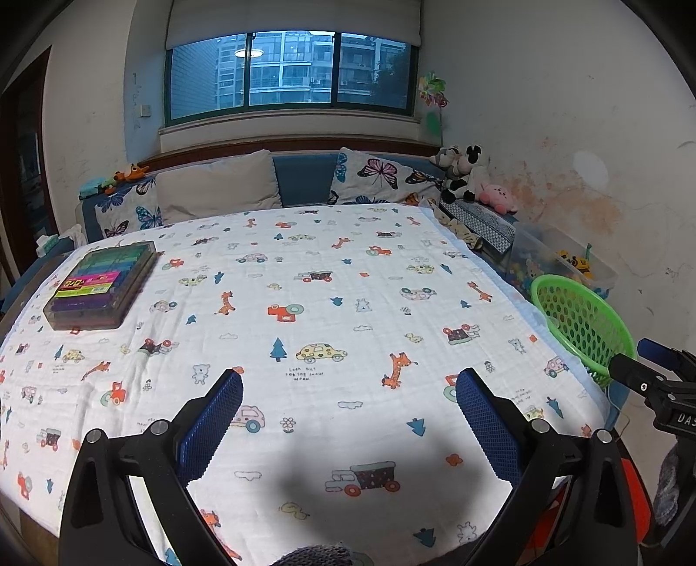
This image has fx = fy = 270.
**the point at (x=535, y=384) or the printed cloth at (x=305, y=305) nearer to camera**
point at (x=535, y=384)

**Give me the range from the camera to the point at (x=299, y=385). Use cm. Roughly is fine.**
25

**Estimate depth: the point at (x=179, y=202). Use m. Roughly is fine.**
1.01

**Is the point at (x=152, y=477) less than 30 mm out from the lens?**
nope

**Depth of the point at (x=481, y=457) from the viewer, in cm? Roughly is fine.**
18

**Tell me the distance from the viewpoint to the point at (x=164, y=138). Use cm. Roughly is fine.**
141

